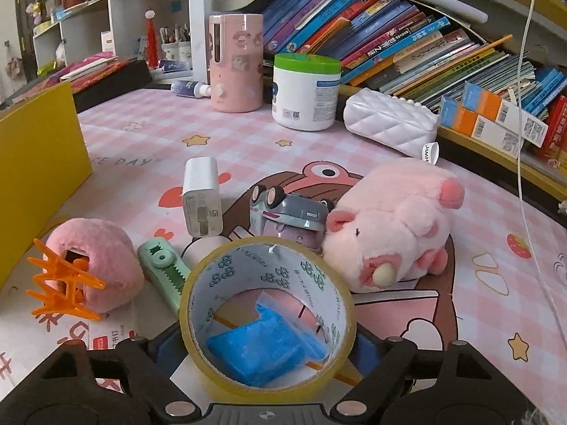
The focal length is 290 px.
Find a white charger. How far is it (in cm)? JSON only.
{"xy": [200, 188], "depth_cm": 19.7}
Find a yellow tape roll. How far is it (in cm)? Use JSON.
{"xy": [252, 262], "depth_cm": 15.9}
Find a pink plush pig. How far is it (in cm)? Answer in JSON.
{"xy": [387, 234], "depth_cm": 16.0}
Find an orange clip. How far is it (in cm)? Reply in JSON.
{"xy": [70, 274], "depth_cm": 12.0}
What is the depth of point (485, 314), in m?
0.178
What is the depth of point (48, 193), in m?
0.228
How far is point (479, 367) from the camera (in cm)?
6.6
